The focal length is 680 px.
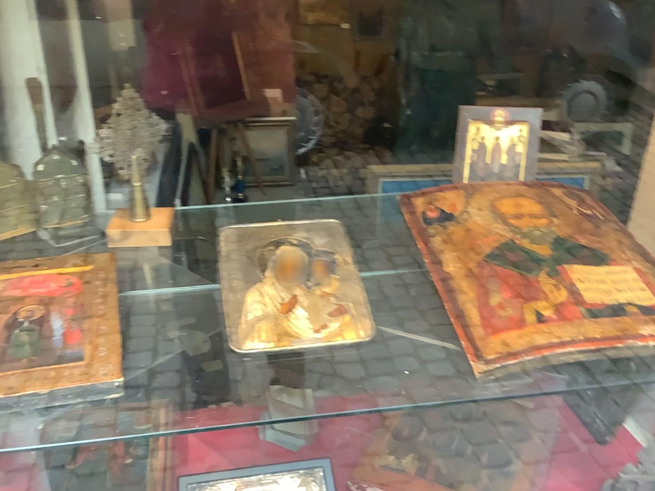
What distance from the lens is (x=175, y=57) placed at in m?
0.63

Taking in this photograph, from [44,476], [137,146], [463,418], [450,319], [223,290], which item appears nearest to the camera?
[137,146]

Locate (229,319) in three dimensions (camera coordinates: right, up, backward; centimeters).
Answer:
(-12, -9, -81)

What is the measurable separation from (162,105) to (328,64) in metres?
0.17

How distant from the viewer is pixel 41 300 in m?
1.00

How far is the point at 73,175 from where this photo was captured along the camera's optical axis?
2.18 ft

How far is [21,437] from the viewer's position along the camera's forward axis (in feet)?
2.71

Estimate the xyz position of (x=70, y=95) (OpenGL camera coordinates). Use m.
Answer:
(-0.24, 0.14, -0.63)

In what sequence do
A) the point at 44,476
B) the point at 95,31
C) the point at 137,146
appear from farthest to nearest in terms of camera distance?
the point at 44,476, the point at 137,146, the point at 95,31

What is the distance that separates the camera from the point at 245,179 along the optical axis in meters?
0.71

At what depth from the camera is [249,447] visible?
0.87 meters

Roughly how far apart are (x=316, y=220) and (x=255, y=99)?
15 centimetres

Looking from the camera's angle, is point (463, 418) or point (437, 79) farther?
point (463, 418)

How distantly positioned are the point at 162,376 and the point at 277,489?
0.38 m

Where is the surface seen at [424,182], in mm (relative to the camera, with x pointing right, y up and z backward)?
(110, 72, -786)

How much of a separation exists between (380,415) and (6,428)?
48cm

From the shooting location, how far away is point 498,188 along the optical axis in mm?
784

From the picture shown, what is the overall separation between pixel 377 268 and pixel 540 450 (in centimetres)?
45

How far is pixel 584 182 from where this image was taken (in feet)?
2.80

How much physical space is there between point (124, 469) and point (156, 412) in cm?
13

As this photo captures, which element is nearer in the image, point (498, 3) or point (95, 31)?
point (95, 31)

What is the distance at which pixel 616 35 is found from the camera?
714 millimetres
